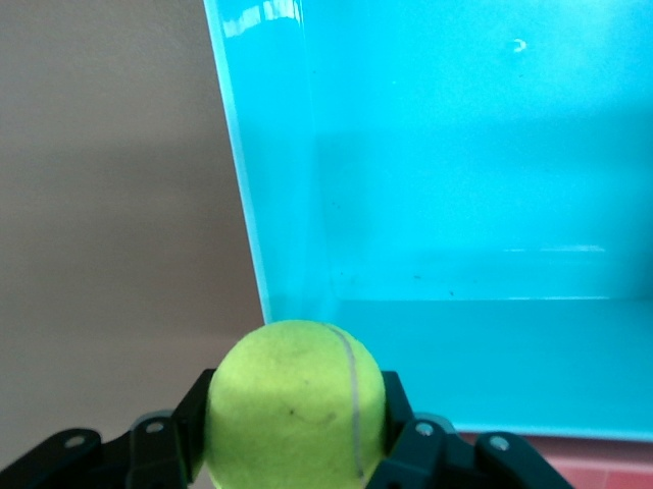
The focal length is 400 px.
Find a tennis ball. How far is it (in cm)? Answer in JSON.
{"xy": [296, 406], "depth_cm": 11.2}
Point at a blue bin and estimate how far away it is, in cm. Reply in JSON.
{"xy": [443, 157], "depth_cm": 23.0}
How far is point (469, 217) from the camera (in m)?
0.242
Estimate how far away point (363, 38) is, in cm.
21.1
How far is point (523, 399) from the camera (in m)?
0.186
